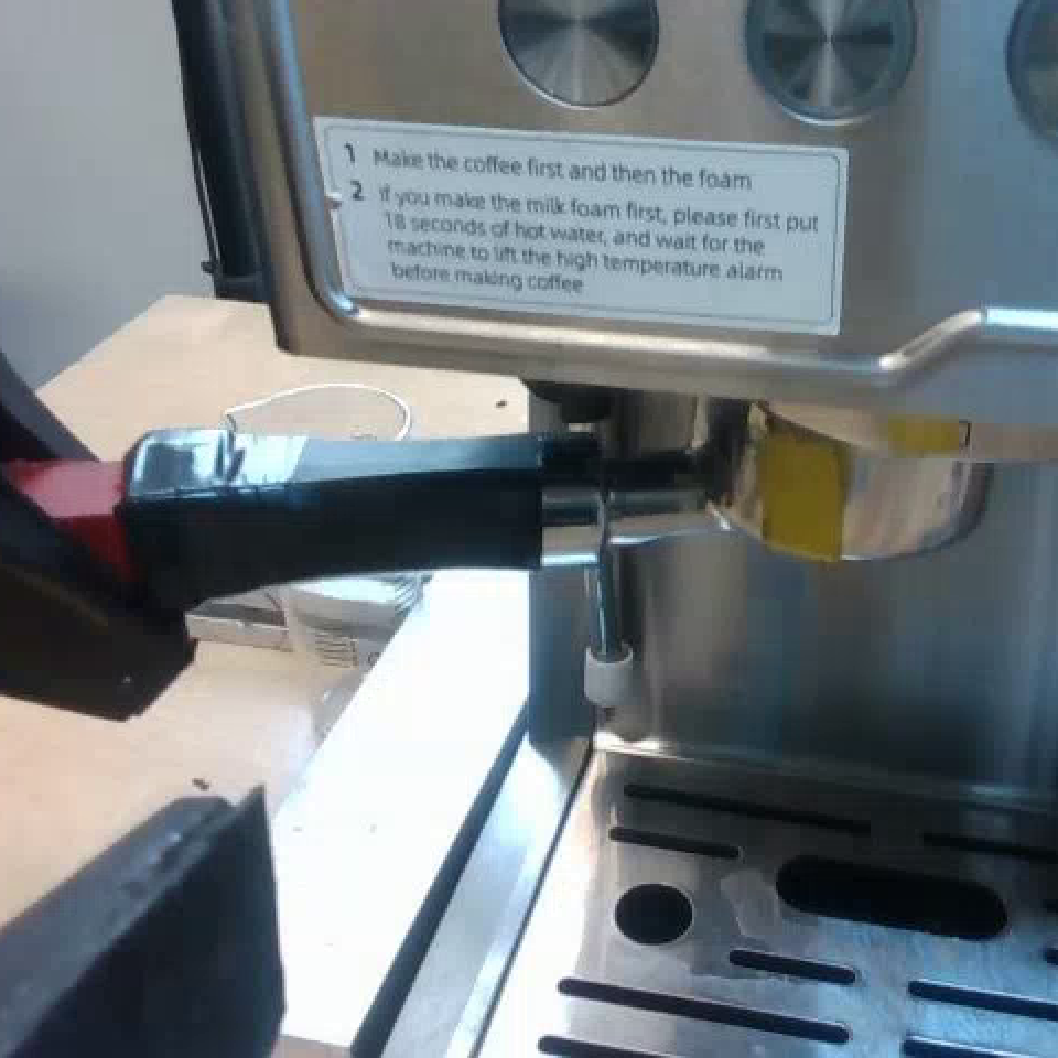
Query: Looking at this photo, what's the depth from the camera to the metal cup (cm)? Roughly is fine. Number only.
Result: 24
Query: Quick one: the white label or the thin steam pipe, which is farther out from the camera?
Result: thin steam pipe
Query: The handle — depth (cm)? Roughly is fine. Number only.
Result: 25
